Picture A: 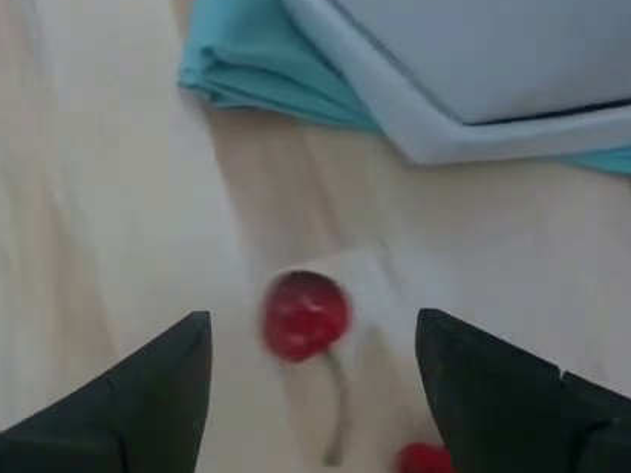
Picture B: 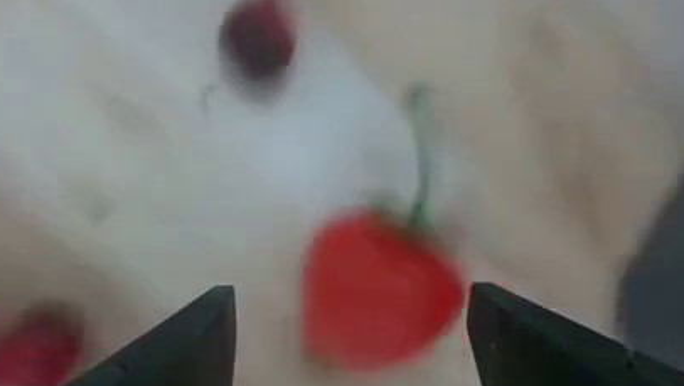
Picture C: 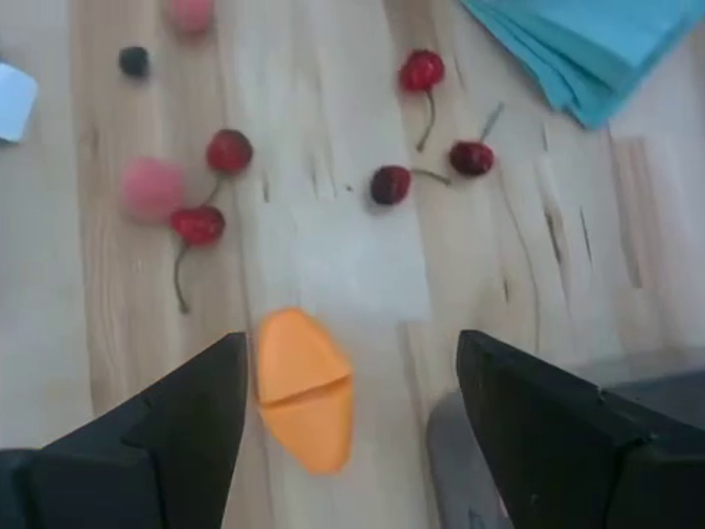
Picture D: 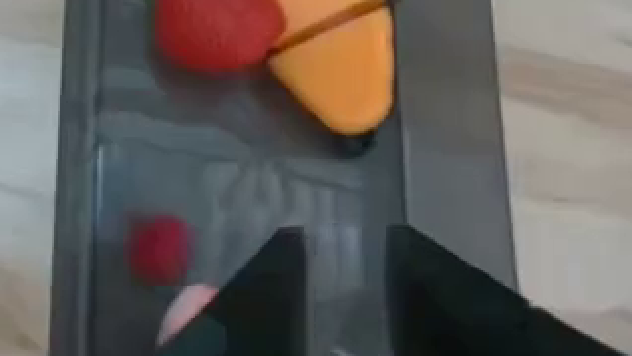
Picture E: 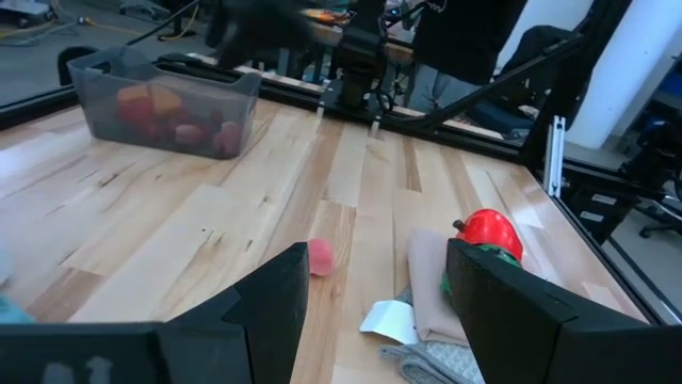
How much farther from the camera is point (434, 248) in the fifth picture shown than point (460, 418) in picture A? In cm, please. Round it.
24cm.

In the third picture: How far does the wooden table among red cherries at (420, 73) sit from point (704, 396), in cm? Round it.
25cm.

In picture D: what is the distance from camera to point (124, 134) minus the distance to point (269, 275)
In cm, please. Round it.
14cm.

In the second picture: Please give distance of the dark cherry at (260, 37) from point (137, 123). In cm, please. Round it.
4cm.

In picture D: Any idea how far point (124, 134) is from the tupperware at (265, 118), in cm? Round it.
5cm.

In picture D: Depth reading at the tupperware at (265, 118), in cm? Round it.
25cm.

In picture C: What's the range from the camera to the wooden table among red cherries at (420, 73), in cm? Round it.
26cm.

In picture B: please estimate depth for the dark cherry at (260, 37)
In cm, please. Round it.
14cm.

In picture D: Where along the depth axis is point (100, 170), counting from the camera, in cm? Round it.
22cm.

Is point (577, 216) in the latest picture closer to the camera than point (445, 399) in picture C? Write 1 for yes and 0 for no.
0

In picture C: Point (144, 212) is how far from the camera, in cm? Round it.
22cm.

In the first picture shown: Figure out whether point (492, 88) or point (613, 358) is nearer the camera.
Point (492, 88).

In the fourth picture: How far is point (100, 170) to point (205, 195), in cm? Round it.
4cm.

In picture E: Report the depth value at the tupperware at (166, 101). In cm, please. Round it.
39cm.

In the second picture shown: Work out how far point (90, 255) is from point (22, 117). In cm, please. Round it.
4cm.

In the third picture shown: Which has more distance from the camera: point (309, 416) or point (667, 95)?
Point (667, 95).

